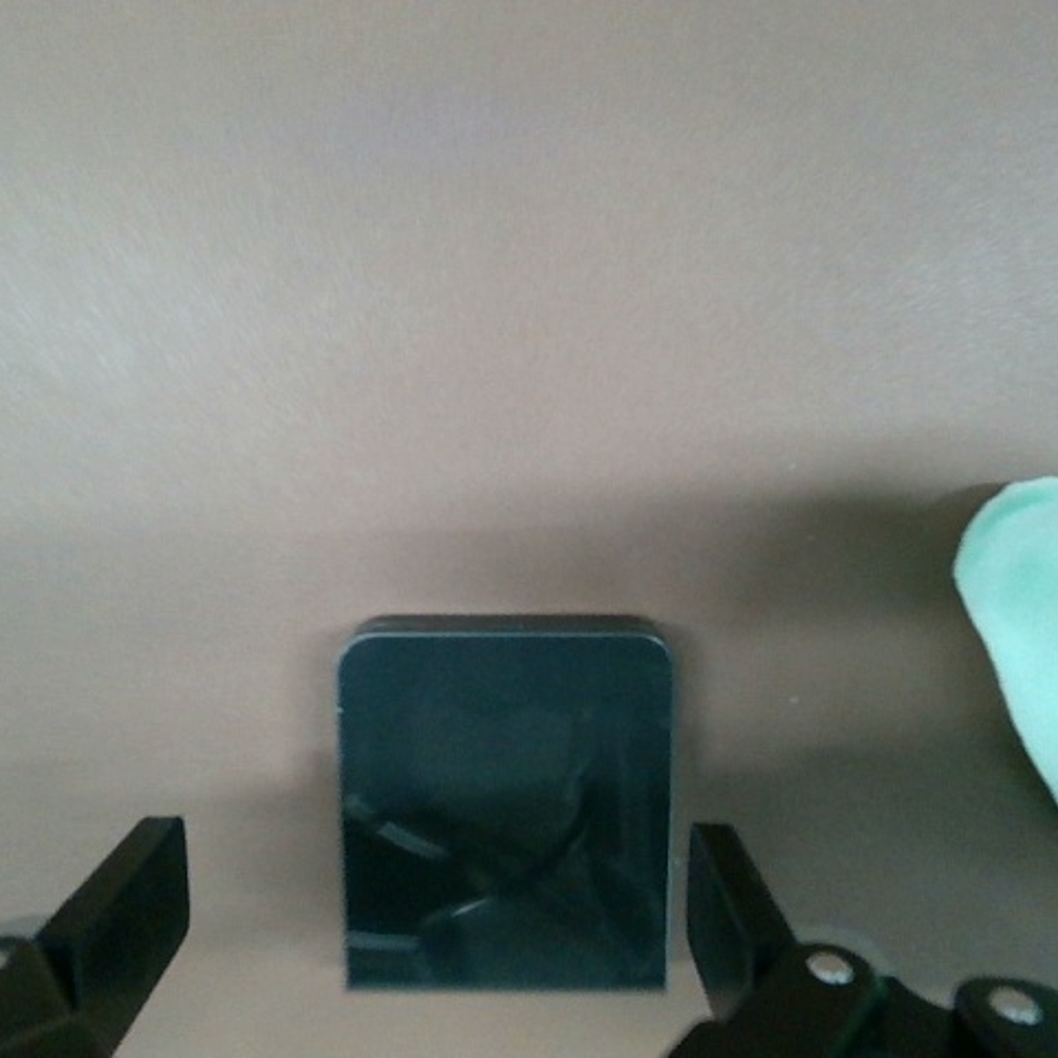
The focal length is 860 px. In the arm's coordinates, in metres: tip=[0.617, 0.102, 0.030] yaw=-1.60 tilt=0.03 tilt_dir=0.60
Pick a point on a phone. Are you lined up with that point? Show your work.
Phone: pixel (503, 799)
Spot straight below the gripper: (452, 794)
Error right in the image: about 0.011 m
Error up in the image: about -0.002 m
Image right, in the arm's axes = (cos(yaw), sin(yaw)) = (cos(-1.60), sin(-1.60)) = (-0.029, -1.000)
Image up, in the arm's axes = (-sin(yaw), cos(yaw)) = (1.000, -0.029)
Move = error right * image right + error up * image up = 0.011 * (-0.029, -1.000) + (-0.002) * (1.000, -0.029) = (-0.002, -0.011) m
Goal = tip + move = (0.617, 0.102) + (-0.002, -0.011) = (0.615, 0.091) m
Length of the move = sqrt((-0.002)^2 + (-0.011)^2) = 0.011 m
Lined up (within 0.02 m)? 0.011 < 0.02, so yes
